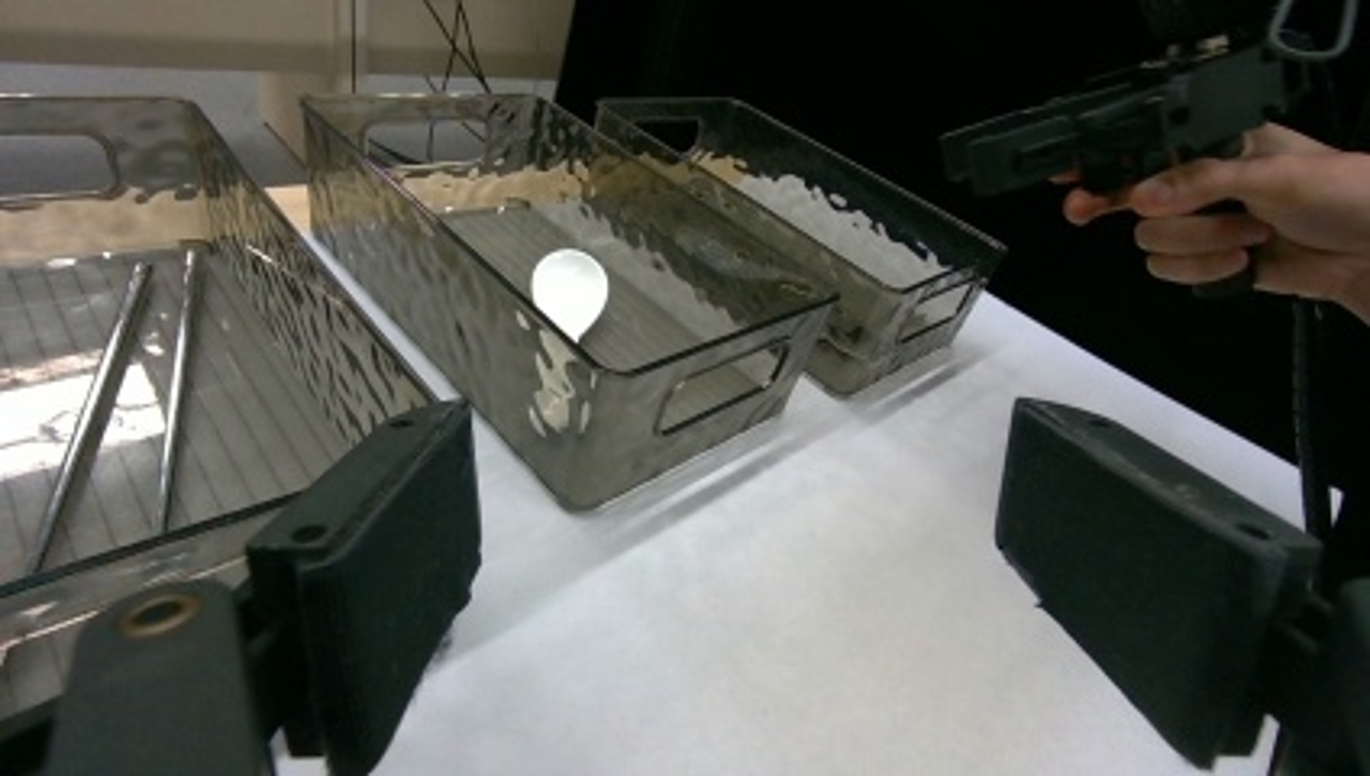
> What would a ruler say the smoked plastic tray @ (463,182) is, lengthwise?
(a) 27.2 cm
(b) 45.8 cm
a
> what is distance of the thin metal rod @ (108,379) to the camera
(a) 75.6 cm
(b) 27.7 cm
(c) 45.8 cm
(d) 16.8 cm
b
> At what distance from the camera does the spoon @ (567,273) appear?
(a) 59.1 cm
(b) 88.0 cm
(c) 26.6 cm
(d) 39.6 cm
d
